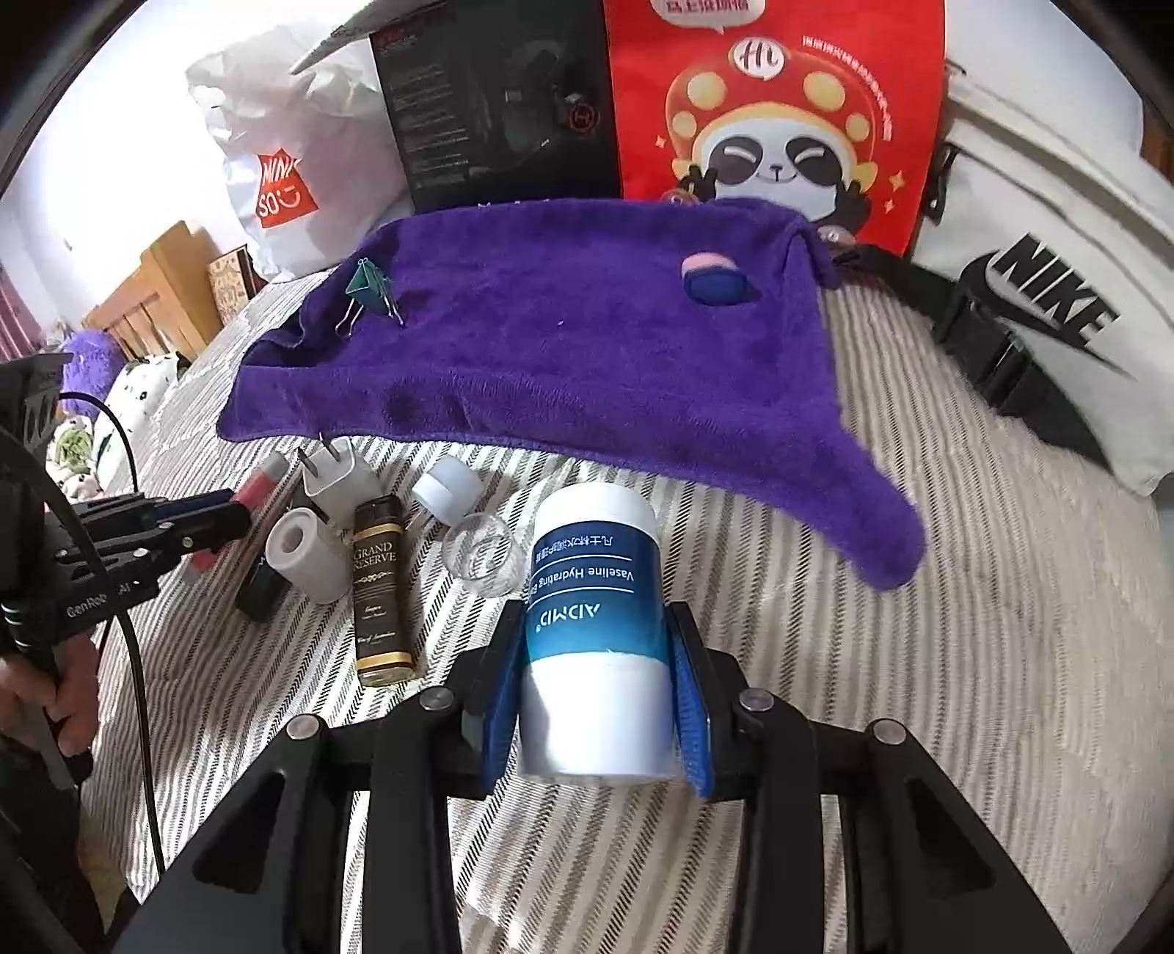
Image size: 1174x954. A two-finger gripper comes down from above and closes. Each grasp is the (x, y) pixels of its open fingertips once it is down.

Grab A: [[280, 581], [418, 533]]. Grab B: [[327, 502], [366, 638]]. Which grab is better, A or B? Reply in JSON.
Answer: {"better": "A", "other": "too_narrow"}

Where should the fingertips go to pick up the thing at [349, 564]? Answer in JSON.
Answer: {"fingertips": [[278, 581], [420, 539]]}

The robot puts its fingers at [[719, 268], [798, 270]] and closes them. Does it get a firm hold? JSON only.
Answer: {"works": false, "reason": "finger_hits_object"}

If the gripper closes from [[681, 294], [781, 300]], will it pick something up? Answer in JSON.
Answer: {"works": false, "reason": "slips"}

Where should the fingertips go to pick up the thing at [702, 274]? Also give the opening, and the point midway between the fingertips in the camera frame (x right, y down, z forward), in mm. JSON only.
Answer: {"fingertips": [[663, 279], [763, 290]], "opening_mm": 61, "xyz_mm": [70, -130, 243]}

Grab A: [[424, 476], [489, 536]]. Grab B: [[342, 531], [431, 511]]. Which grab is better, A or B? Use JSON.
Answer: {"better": "A", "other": "finger_hits_object"}

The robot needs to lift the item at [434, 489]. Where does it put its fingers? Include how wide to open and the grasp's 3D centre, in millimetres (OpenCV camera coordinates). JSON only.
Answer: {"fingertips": [[407, 511], [508, 488]], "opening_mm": 45, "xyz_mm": [-57, 0, 178]}

